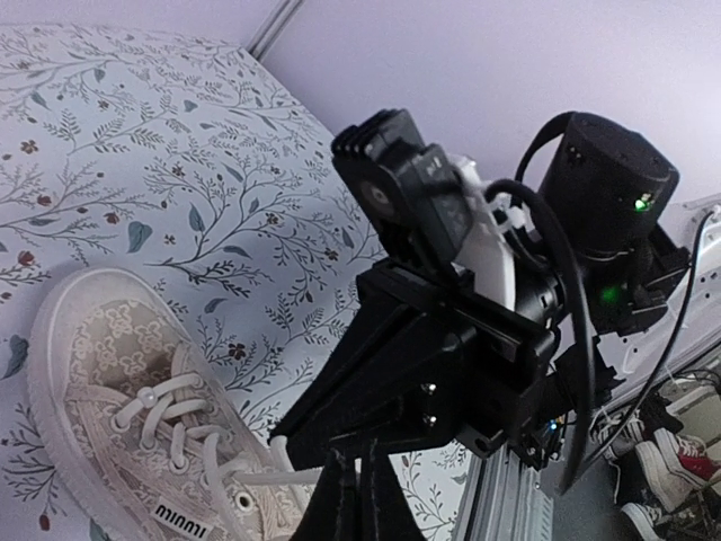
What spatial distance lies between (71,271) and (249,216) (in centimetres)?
18.5

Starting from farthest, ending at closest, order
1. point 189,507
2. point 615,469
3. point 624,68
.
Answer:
1. point 615,469
2. point 624,68
3. point 189,507

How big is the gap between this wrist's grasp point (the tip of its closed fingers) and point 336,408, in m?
0.044

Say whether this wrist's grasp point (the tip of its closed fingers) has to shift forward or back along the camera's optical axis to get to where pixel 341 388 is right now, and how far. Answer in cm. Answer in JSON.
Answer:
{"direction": "forward", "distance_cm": 4.8}

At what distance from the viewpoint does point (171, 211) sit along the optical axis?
0.293 metres

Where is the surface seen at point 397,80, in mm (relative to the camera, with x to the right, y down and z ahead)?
(69, -320, 613)

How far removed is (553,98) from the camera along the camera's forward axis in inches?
20.64

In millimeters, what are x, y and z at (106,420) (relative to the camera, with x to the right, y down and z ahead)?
(-107, 66, 131)

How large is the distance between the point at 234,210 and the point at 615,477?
840 millimetres

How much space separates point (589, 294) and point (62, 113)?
442mm

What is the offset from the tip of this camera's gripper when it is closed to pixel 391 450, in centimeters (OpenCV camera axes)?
(1.4, 2.8, 5.9)

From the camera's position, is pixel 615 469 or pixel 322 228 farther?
pixel 615 469

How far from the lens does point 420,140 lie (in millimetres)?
112

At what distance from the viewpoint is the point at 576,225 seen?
161mm

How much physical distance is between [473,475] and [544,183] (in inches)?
11.87

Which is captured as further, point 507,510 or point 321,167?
point 321,167

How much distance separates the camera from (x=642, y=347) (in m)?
0.356

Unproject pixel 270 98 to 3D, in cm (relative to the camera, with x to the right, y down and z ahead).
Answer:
(-13.9, -26.8, 56.9)

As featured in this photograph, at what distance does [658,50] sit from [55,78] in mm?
820

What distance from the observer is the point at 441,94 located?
594mm

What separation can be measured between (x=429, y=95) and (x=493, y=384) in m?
0.572

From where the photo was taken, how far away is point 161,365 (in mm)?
177

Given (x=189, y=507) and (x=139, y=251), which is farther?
(x=139, y=251)

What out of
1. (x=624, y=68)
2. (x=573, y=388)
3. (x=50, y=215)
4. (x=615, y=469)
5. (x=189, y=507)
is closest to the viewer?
(x=189, y=507)

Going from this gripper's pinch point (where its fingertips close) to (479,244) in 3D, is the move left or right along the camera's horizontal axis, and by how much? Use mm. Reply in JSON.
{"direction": "right", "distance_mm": 46}

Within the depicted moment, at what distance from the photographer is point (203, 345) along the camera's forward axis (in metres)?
0.243

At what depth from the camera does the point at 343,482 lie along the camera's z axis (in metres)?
0.073
